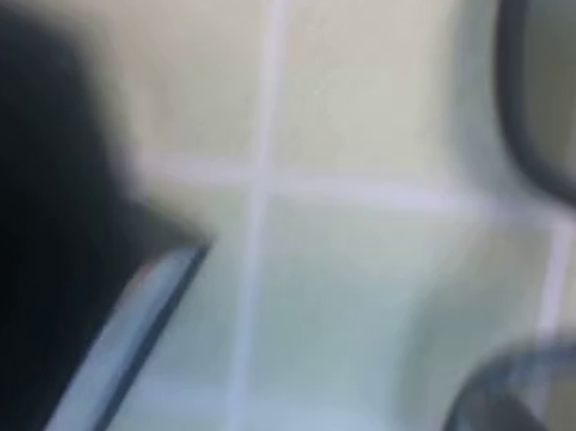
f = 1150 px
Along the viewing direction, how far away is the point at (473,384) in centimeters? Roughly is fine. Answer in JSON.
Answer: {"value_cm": 19}
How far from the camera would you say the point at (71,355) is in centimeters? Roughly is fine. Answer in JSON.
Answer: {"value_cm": 16}
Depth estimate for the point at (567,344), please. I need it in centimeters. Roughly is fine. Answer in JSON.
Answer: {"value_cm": 18}
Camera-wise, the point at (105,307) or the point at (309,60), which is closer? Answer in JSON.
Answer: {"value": "point at (105,307)"}
